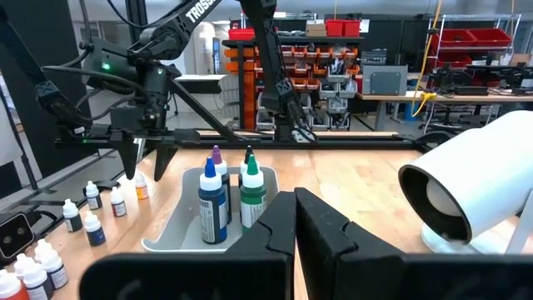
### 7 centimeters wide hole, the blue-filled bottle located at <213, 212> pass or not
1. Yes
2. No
1

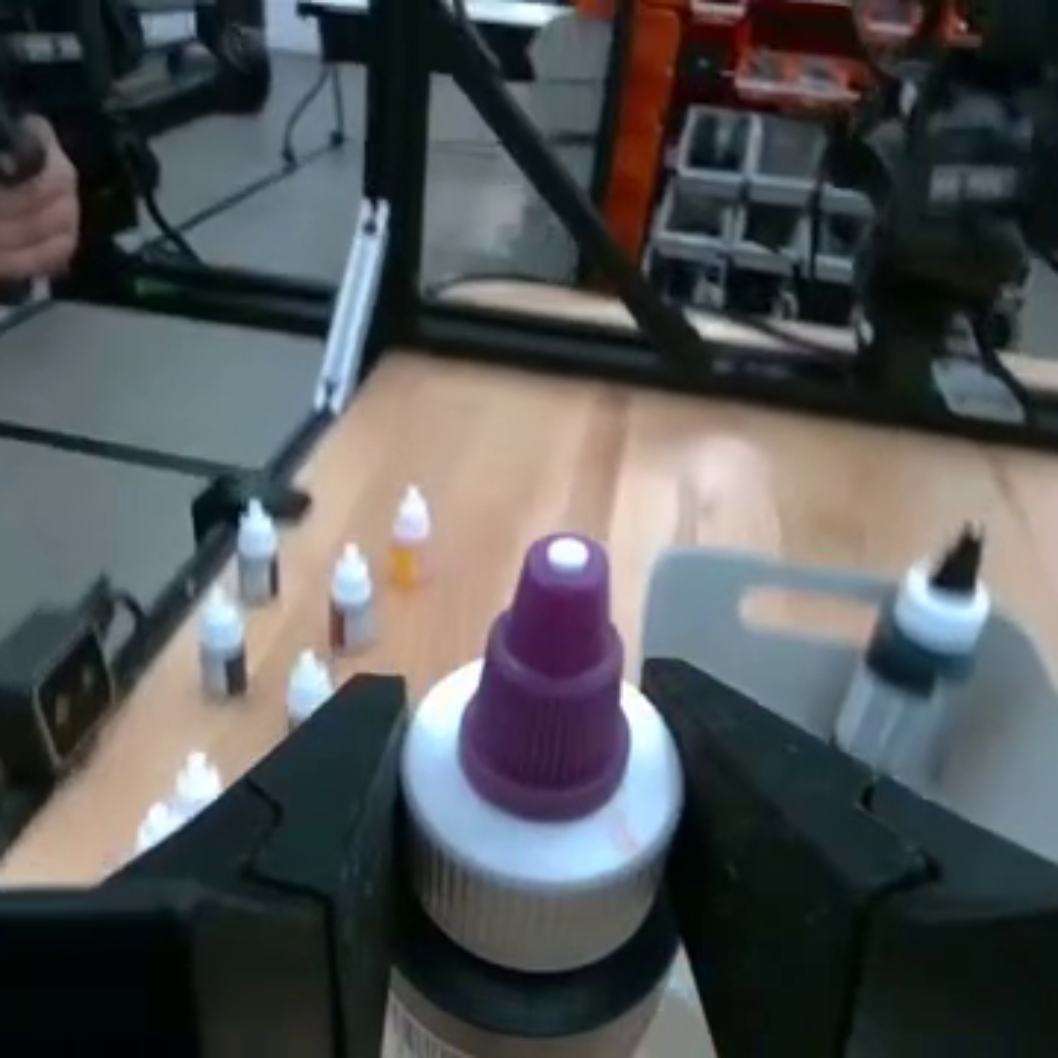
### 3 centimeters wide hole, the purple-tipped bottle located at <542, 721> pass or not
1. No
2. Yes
2

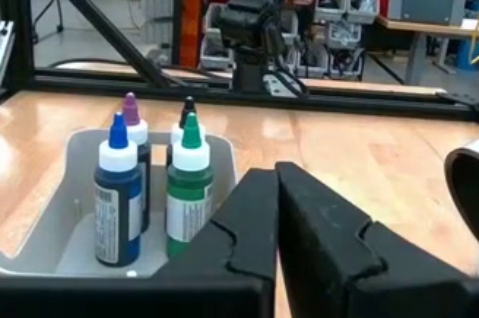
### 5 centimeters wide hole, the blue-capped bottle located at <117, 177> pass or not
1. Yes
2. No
1

